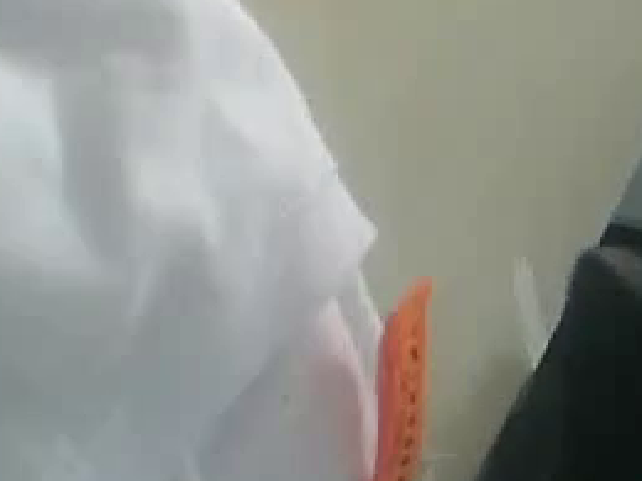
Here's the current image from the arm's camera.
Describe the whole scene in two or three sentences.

A large piece of wrinkled white material fills the left side of this blurry close-up. A narrow orange piece with a row of small dark marks sticks up beside its lower edge. A dark shape comes in from the right, and the background is plain beige.

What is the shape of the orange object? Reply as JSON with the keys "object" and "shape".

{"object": "orange object", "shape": "long narrow strip"}

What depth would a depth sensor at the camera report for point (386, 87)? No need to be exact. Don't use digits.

Forty centimetres.

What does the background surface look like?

Plain, beige surface

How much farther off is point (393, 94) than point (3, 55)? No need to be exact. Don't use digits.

Twenty-five centimetres.

